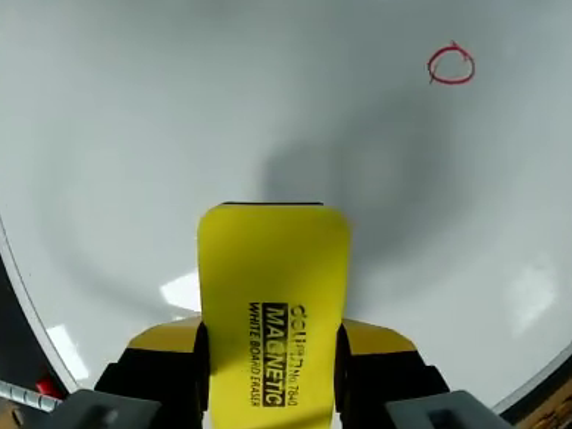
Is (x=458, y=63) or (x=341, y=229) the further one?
(x=458, y=63)

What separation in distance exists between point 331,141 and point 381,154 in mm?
29

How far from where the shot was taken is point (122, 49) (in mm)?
160

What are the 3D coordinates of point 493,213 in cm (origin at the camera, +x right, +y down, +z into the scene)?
(13.0, 0.2, 16.3)

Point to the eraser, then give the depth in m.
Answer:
[275,272], 0.092 m

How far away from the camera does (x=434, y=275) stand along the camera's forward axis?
0.167 m

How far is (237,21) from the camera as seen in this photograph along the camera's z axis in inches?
6.20

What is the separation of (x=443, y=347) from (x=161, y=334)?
0.173m

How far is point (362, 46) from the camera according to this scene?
6.17 inches

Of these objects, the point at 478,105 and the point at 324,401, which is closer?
the point at 324,401

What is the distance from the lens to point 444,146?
0.527ft

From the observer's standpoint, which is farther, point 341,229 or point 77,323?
point 77,323

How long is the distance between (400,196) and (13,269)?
0.950 feet

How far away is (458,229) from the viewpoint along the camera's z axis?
0.165 m

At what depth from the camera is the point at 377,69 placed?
0.158 m

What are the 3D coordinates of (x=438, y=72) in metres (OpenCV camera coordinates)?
(0.094, -0.083, 0.157)

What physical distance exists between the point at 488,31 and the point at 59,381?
433 millimetres

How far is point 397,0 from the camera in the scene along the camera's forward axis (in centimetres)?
15.3
